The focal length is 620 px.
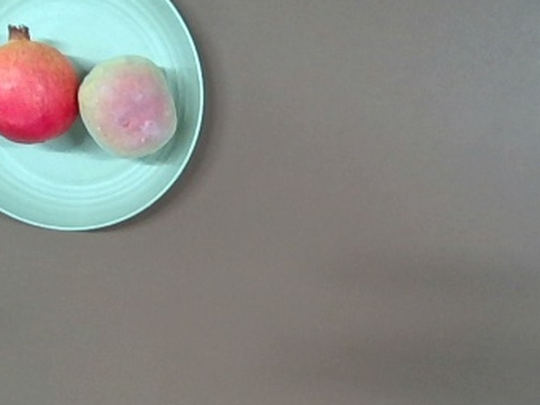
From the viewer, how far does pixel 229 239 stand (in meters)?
0.555

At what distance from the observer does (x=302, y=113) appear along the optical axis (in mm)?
542

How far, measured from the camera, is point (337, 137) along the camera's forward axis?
1.792 feet

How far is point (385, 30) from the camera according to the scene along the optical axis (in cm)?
53.5

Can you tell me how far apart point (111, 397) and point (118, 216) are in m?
0.182

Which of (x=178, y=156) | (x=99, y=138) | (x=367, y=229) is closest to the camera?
(x=99, y=138)

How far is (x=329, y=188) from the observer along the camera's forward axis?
55.2 cm

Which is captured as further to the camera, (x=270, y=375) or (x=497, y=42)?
(x=270, y=375)

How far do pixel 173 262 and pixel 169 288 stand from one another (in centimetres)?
2.5

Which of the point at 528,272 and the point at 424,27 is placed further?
the point at 528,272

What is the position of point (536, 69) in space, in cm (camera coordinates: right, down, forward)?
(23.0, -11.4, 54.5)

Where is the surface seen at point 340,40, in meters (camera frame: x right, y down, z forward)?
(0.059, -0.135, 0.534)

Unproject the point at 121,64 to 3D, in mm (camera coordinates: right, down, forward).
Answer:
(-112, -103, 472)

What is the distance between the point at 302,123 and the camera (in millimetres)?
543

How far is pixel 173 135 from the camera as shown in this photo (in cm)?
52.9

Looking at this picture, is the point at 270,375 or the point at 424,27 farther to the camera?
the point at 270,375

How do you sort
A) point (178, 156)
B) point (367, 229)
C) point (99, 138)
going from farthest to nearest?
point (367, 229), point (178, 156), point (99, 138)

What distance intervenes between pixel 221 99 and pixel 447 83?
195mm

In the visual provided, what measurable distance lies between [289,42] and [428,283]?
0.249 meters

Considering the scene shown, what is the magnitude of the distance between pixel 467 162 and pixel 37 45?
14.65 inches

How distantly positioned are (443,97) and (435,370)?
25.6 centimetres

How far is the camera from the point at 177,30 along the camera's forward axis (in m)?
0.510

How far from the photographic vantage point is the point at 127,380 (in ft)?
1.873
